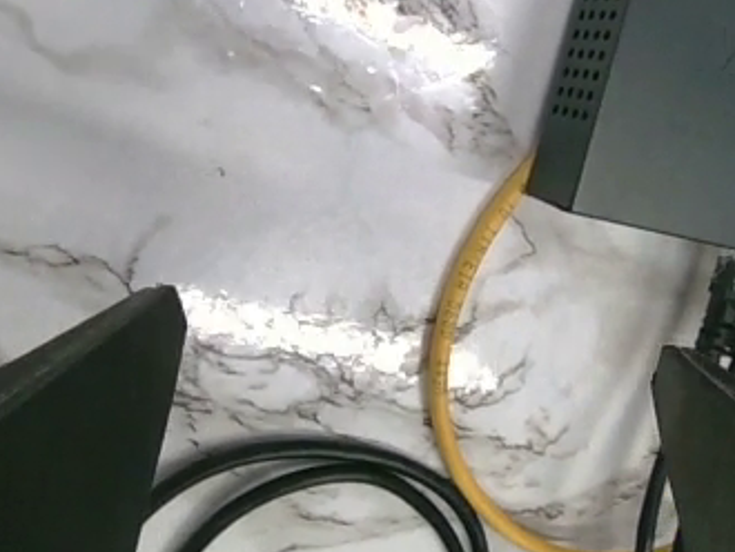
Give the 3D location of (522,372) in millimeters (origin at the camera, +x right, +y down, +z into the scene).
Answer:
(47, 29, 261)

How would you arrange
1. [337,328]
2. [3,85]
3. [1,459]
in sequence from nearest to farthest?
[1,459]
[3,85]
[337,328]

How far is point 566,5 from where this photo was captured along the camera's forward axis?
0.225m

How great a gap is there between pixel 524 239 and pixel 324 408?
7.3 cm

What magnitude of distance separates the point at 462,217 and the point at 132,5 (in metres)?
0.098

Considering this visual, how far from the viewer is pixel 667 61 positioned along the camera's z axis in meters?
0.207

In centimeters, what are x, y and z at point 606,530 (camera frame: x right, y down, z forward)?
(8.3, 8.9, 29.8)

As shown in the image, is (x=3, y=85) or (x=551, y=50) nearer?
(x=3, y=85)

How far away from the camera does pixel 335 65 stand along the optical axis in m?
0.210

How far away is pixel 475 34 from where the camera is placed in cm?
21.9

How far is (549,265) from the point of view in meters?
0.252

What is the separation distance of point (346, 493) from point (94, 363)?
13.7 centimetres

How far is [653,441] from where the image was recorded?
0.957 ft

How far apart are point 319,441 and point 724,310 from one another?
0.123 m

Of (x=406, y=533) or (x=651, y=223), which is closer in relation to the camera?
(x=651, y=223)

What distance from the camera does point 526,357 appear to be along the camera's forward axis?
26.0 centimetres

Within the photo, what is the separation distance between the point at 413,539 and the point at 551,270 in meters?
0.093

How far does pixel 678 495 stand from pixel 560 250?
12.6cm

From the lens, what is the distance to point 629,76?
0.671 ft

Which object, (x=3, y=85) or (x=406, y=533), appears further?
(x=406, y=533)

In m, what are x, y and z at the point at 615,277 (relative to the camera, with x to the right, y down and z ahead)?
(0.076, 0.000, 0.262)

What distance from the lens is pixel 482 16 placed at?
0.218m

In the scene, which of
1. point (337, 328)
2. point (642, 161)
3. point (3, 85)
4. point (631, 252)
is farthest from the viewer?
point (631, 252)
